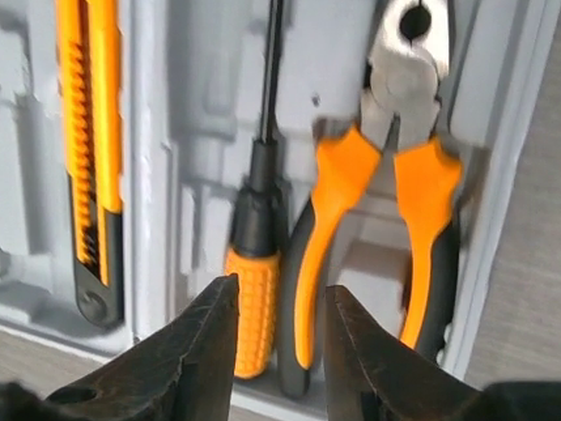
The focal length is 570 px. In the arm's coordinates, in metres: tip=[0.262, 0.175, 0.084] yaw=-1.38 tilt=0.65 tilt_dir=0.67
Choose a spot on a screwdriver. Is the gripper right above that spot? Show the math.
Screwdriver: pixel (253, 233)
Going straight down, the gripper lands at: (328, 237)
Gap right in the picture ~ -0.028 m
Gap up in the picture ~ -0.002 m
Picture right, in the arm's axes = (cos(yaw), sin(yaw)) = (cos(-1.38), sin(-1.38)) = (0.190, -0.982)
Picture up, in the arm's axes = (-sin(yaw), cos(yaw)) = (0.982, 0.190)
Move = gap right * picture right + gap up * picture up = -0.028 * (0.190, -0.982) + (-0.002) * (0.982, 0.190) = (-0.007, 0.027) m
New position = tip + move = (0.262, 0.175) + (-0.007, 0.027) = (0.255, 0.202) m
Distance to move = sqrt((-0.007)**2 + 0.027**2) = 0.028 m
Lined up (within 0.02 m)? 0.028 >= 0.02, so no
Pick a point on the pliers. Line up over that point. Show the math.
Pliers: pixel (399, 123)
Going straight down, the gripper lands at: (328, 237)
Gap right in the picture ~ 0.022 m
Gap up in the picture ~ 0.039 m
Picture right, in the arm's axes = (cos(yaw), sin(yaw)) = (cos(-1.38), sin(-1.38)) = (0.190, -0.982)
Picture up, in the arm's axes = (-sin(yaw), cos(yaw)) = (0.982, 0.190)
Move = gap right * picture right + gap up * picture up = 0.022 * (0.190, -0.982) + 0.039 * (0.982, 0.190) = (0.042, -0.014) m
New position = tip + move = (0.262, 0.175) + (0.042, -0.014) = (0.304, 0.161) m
Distance to move = sqrt(0.042**2 + (-0.014)**2) = 0.044 m
Already lined up (within 0.02 m)? 0.044 >= 0.02, so no
